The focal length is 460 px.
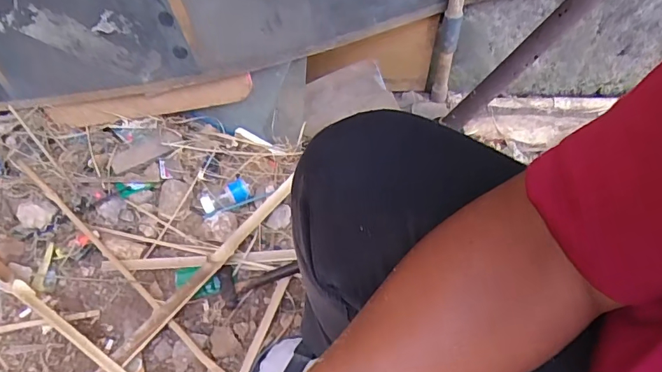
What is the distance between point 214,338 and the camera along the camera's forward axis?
2.376 ft

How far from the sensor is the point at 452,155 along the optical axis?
1.211 feet

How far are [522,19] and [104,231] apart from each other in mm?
932

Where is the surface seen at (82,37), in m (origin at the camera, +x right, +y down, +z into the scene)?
(-0.449, -0.267, 0.828)

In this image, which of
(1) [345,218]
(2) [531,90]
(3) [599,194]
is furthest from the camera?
(2) [531,90]

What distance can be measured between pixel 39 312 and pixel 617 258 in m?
0.798

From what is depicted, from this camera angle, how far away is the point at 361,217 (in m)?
0.347

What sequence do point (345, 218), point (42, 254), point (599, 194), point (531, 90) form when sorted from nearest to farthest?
point (599, 194) < point (345, 218) < point (42, 254) < point (531, 90)

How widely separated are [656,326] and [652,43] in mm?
940

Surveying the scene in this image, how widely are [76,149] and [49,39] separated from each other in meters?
0.209

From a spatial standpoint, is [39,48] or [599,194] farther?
[39,48]

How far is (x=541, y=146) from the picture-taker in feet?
3.230

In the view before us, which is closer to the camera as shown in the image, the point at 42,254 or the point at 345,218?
the point at 345,218

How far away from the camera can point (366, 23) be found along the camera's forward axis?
2.905 feet

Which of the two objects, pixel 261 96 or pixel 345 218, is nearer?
pixel 345 218

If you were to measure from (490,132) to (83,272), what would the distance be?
84.2 cm

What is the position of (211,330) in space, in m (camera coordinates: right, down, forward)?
(-0.193, 0.231, 0.736)

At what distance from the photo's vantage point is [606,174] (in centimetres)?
24.1

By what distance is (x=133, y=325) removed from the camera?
0.739m

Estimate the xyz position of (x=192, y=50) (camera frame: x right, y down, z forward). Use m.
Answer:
(-0.248, -0.243, 0.822)

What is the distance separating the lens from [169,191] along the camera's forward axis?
88.3 cm

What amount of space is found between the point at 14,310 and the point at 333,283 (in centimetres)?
68.4

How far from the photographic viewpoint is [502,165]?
366mm
